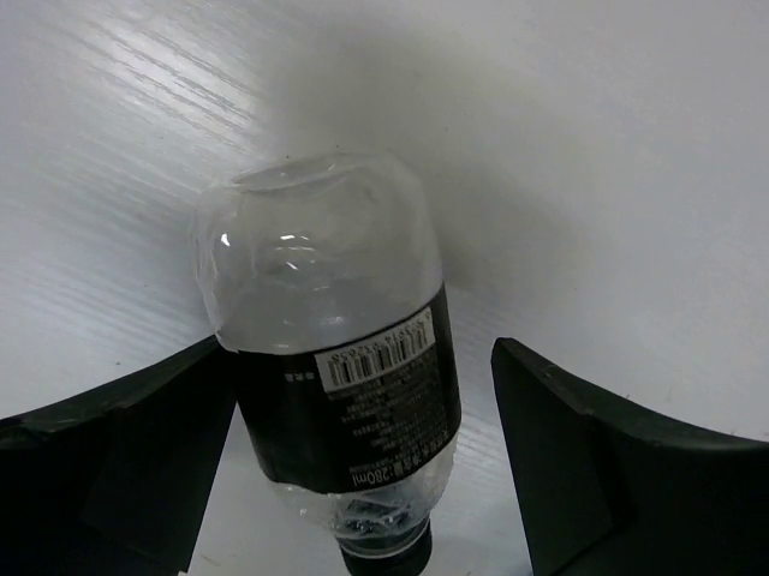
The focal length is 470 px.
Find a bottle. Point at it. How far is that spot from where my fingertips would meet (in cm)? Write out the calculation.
Where the fingertips would meet: at (365, 345), depth: about 14.9 cm
Bottle: at (319, 270), depth: about 11.7 cm
Ahead = object depth - fingertip depth = 11.7 - 14.9 = -3.2 cm
Right of the fingertips: about -1.0 cm
Down from the fingertips: about -2.2 cm
Straight-line distance = sqrt(ahead^2 + right^2 + down^2) = sqrt((-3.2)^2 + (-1.0)^2 + (-2.2)^2) = 4.0 cm
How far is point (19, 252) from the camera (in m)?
0.143
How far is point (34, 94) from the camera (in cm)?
13.0
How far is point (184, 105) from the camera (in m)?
0.137
